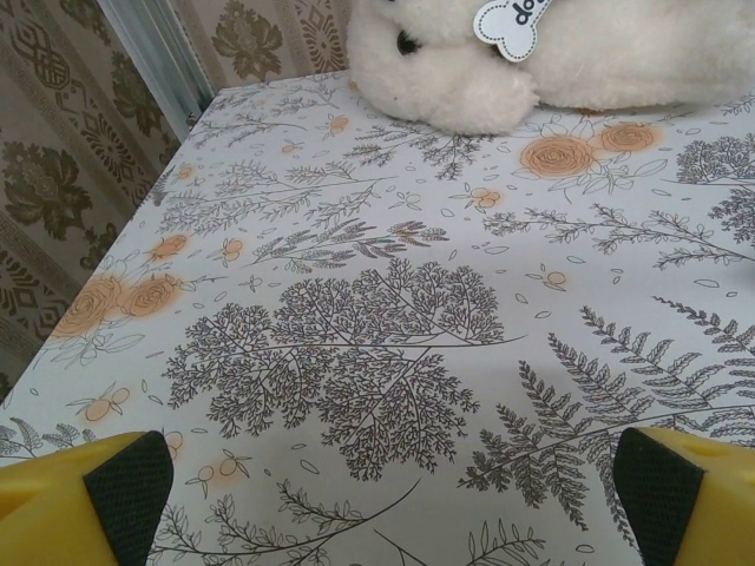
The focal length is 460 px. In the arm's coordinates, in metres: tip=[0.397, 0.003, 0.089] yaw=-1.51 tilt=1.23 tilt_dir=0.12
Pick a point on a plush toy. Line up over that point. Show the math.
Plush toy: at (604, 53)
Going straight down, the gripper lands at: (432, 549)
Error right in the image ≈ 0.117 m
Error up in the image ≈ 0.215 m
Image right, in the arm's axes = (cos(yaw), sin(yaw)) = (cos(-1.51), sin(-1.51)) = (0.061, -0.998)
Image up, in the arm's axes = (-sin(yaw), cos(yaw)) = (0.998, 0.061)
Move = error right × image right + error up × image up = 0.117 × (0.061, -0.998) + 0.215 × (0.998, 0.061) = (0.222, -0.104) m
Goal = tip + move = (0.397, 0.003) + (0.222, -0.104) = (0.619, -0.101) m
Distance to move = √(0.222² + (-0.104)²) = 0.245 m
Lined up before the move (within 0.02 m)? 0.245 ≥ 0.02, so no
